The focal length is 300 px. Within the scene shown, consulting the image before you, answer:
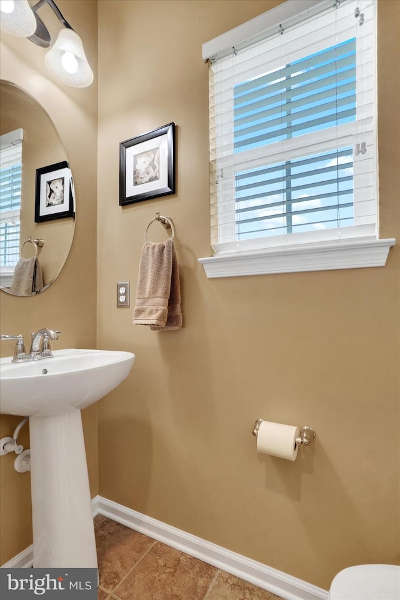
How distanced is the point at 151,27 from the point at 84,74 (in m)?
0.45

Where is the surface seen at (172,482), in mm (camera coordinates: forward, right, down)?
(1385, -127, 836)

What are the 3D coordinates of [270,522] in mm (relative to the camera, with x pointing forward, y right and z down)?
(1152, 270, 845)

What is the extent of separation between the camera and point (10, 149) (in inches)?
48.7

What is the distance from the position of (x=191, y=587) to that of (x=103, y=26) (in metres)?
2.64

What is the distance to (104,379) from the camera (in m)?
1.01

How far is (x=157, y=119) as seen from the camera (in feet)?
4.70

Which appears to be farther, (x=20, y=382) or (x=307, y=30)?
(x=307, y=30)

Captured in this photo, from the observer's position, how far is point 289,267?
1.11 metres

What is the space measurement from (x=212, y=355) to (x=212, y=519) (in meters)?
0.69

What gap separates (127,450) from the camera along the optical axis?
1.52 meters

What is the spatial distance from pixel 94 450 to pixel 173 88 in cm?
185

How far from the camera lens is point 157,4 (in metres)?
1.44

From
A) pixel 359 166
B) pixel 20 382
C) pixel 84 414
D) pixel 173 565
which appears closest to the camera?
pixel 20 382

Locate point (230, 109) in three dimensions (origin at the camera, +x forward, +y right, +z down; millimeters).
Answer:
(1262, 126, -793)

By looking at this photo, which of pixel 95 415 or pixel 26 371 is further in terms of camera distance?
pixel 95 415

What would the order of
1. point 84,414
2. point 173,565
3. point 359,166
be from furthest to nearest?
1. point 84,414
2. point 173,565
3. point 359,166

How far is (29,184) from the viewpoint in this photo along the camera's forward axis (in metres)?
1.30

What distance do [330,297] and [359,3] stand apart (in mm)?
999

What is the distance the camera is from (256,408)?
1.19m

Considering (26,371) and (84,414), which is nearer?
(26,371)

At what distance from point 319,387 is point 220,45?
4.62 feet

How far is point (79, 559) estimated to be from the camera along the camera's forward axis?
1082 mm
